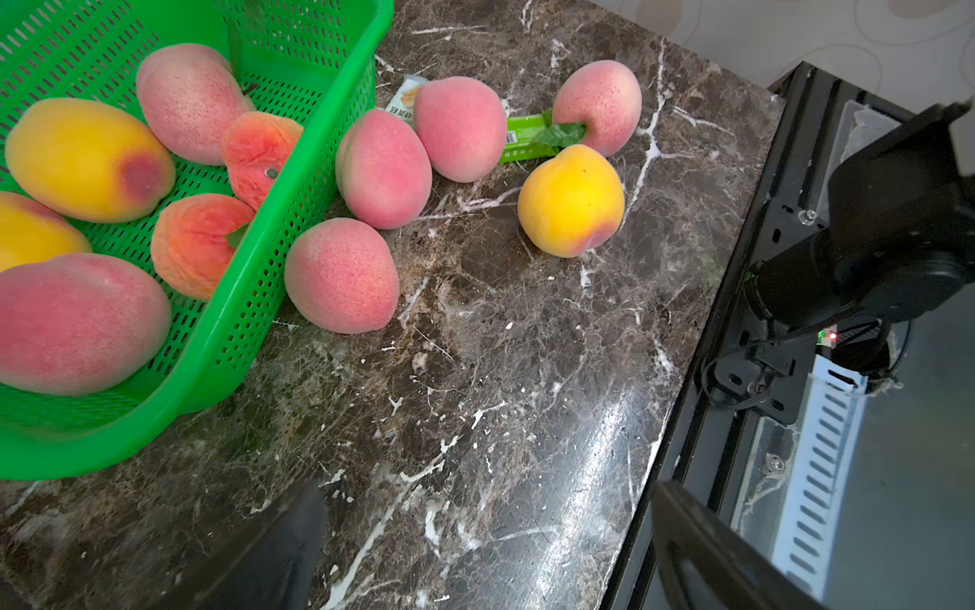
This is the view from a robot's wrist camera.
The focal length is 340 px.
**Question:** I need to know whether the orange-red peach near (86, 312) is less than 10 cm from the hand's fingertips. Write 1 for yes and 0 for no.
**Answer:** 0

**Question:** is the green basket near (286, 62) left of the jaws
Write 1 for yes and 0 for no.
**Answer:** 1

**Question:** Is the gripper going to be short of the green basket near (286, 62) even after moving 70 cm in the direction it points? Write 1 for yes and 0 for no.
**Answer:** 0

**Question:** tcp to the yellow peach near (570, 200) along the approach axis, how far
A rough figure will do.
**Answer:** 19 cm.

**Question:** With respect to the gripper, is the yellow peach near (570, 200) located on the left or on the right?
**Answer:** Right.

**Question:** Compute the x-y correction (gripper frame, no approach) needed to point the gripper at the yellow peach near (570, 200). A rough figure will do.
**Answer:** 6 cm right, then 4 cm up.

